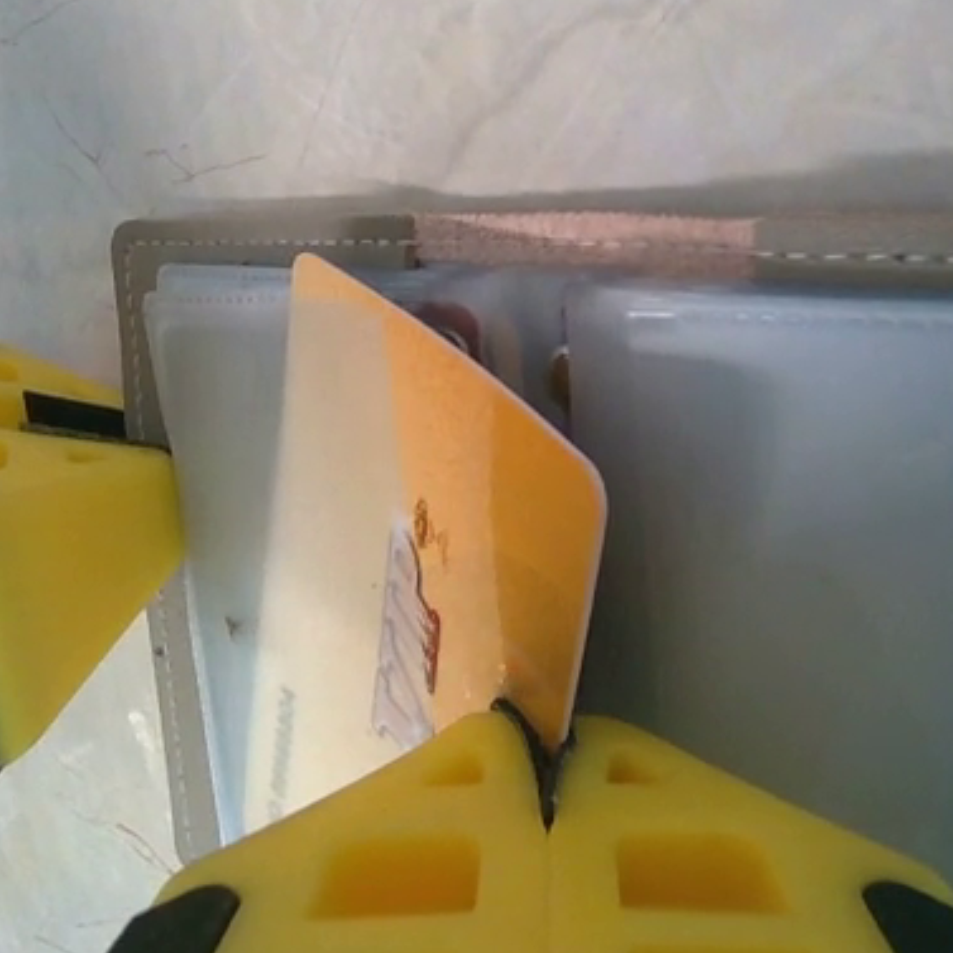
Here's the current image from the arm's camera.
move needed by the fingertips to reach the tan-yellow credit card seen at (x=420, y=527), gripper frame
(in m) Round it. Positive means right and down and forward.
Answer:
(-0.01, -0.02, 0.02)
